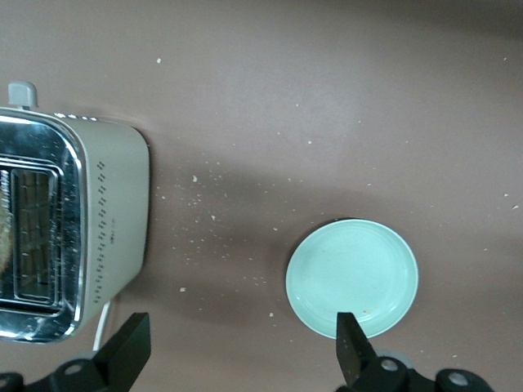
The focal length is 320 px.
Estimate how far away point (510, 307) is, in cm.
50.4
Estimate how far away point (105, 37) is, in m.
0.452
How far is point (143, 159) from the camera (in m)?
0.447
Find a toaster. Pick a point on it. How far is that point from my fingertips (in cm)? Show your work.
Where the fingertips would meet: at (244, 319), depth ≈ 16.4 cm
Toaster: at (98, 220), depth ≈ 34.1 cm
Ahead = object depth - fingertip depth = 34.1 - 16.4 = 17.7 cm
Right of the fingertips ≈ -16.9 cm
Down from the fingertips ≈ -3.9 cm
Total distance = √(ahead² + right² + down²) = √(17.7² + (-16.9)² + (-3.9)²) = 24.8 cm
